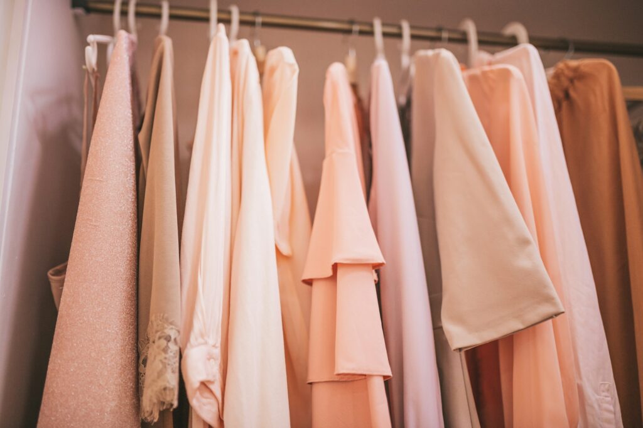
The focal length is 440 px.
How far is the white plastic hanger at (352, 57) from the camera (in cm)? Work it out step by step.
Edges: (353, 22), (350, 83)
Actual size ≈ 12.3 cm
Size in the image = √((353 − 350)² + (83 − 22)²) = 61 px
Distance = focal length × actual size / size in the image = 440 × 12.3 / 61 = 88.7 cm
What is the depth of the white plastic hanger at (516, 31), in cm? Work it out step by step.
Edges: (503, 26), (529, 42)
Actual size ≈ 6.4 cm
Size in the image = √((529 − 503)² + (42 − 26)²) = 31 px
Distance = focal length × actual size / size in the image = 440 × 6.4 / 31 = 90.8 cm
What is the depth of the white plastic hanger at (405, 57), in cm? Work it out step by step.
Edges: (406, 20), (403, 105)
Actual size ≈ 17.1 cm
Size in the image = √((406 − 403)² + (105 − 20)²) = 85 px
Distance = focal length × actual size / size in the image = 440 × 17.1 / 85 = 88.5 cm
